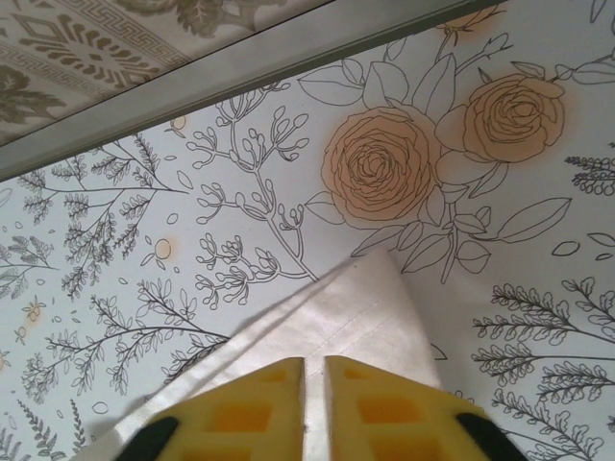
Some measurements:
The spot at (390, 297) sits 0.118 metres from the camera.
The estimated distance from the spot at (371, 394) to the spot at (124, 50) is 0.178 metres.
The spot at (124, 50) sits 0.169 metres from the camera.
Measured from the camera, the spot at (242, 60) is 0.157 metres away.
